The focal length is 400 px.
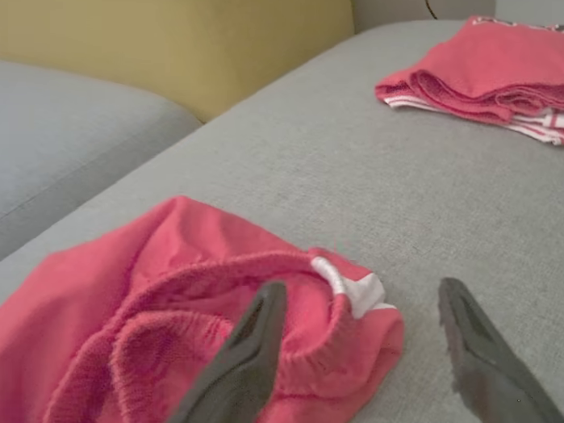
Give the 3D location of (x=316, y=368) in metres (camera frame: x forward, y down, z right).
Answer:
(0.137, 0.056, 0.012)

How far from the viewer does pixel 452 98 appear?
0.313m

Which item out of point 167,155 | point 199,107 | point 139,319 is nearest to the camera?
point 139,319

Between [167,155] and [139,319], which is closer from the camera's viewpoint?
[139,319]

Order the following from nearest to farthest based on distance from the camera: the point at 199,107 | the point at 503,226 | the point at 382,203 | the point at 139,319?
the point at 139,319 → the point at 503,226 → the point at 382,203 → the point at 199,107

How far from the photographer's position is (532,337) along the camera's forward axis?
16.6 centimetres

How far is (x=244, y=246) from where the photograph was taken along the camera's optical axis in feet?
0.638

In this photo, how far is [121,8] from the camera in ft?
2.166

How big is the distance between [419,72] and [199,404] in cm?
30.9

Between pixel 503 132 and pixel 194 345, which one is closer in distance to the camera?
pixel 194 345

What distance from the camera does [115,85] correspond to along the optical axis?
723 mm

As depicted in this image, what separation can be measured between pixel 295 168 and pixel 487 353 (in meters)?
0.251

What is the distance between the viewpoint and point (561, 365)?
15.4cm

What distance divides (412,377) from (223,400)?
0.124m

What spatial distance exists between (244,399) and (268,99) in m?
0.404

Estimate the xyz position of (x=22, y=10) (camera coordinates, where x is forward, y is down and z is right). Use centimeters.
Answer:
(92.7, -40.0, -51.4)

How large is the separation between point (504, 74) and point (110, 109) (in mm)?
523

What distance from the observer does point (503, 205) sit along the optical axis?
0.231 m

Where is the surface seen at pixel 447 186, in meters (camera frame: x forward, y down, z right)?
(0.254, -0.018, 0.110)

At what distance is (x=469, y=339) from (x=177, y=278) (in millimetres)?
117

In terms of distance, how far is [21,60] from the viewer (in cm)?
111.1

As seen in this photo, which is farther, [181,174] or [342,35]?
[342,35]

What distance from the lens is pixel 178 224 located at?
190 mm
